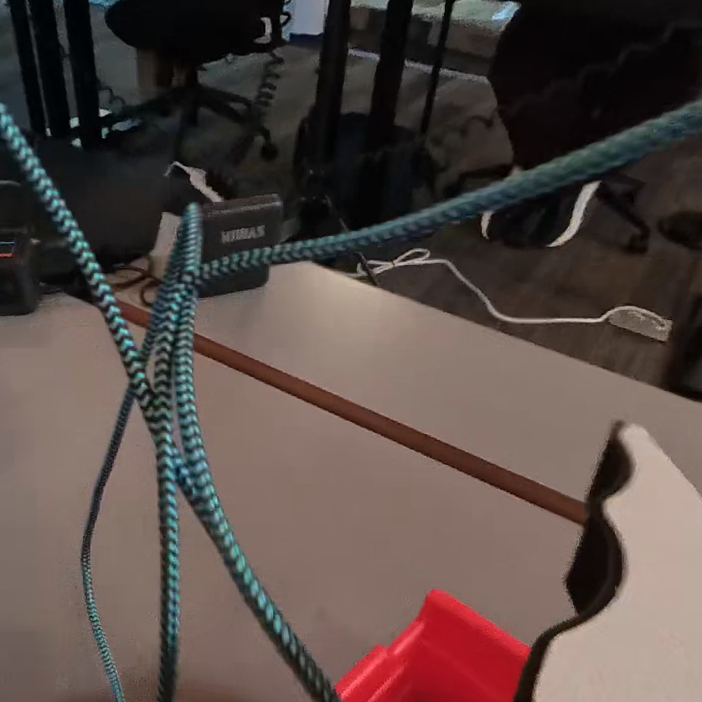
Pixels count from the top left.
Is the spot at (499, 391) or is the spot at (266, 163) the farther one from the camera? the spot at (266, 163)
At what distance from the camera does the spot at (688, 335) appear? approx. 206.2 cm
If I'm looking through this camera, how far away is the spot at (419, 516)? approx. 42.2 cm
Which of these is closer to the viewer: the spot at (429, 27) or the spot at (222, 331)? the spot at (222, 331)
